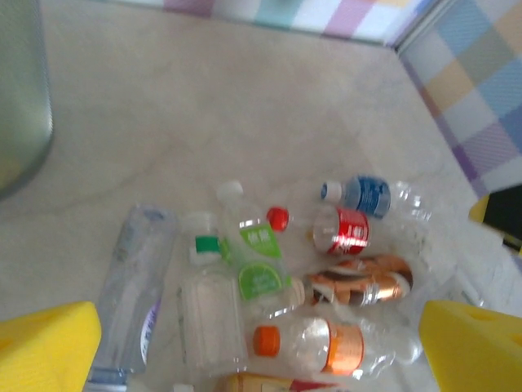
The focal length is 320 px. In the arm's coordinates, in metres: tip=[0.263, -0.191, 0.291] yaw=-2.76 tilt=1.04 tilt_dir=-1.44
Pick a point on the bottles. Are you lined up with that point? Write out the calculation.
Bottles: at (326, 287)
Going straight down, the gripper lands at: (147, 365)
Offset right in the picture ≈ 0.184 m
Offset up in the picture ≈ 0.083 m
Picture right, in the arm's axes = (cos(yaw), sin(yaw)) = (cos(-2.76), sin(-2.76)) = (-0.928, -0.372)
Picture up, in the arm's axes = (-sin(yaw), cos(yaw)) = (0.372, -0.928)
Move = offset right * picture right + offset up * picture up = 0.184 * (-0.928, -0.372) + 0.083 * (0.372, -0.928) = (-0.140, -0.145) m
Target = tip + move = (0.263, -0.191) + (-0.140, -0.145) = (0.123, -0.336) m
Distance to move = sqrt((-0.140)^2 + (-0.145)^2) = 0.202 m
Lined up (within 0.02 m)? 0.202 >= 0.02, so no
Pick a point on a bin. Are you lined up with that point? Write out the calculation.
Bin: at (20, 89)
Going straight down, the gripper lands at: (147, 365)
Offset right in the picture ≈ -0.142 m
Offset up in the picture ≈ 0.183 m
Picture right, in the arm's axes = (cos(yaw), sin(yaw)) = (cos(-2.76), sin(-2.76)) = (-0.928, -0.372)
Picture up, in the arm's axes = (-sin(yaw), cos(yaw)) = (0.372, -0.928)
Move = offset right * picture right + offset up * picture up = -0.142 * (-0.928, -0.372) + 0.183 * (0.372, -0.928) = (0.200, -0.117) m
Target = tip + move = (0.263, -0.191) + (0.200, -0.117) = (0.463, -0.308) m
Distance to move = sqrt(0.200^2 + (-0.117)^2) = 0.232 m
Lined up (within 0.02 m)? 0.232 >= 0.02, so no
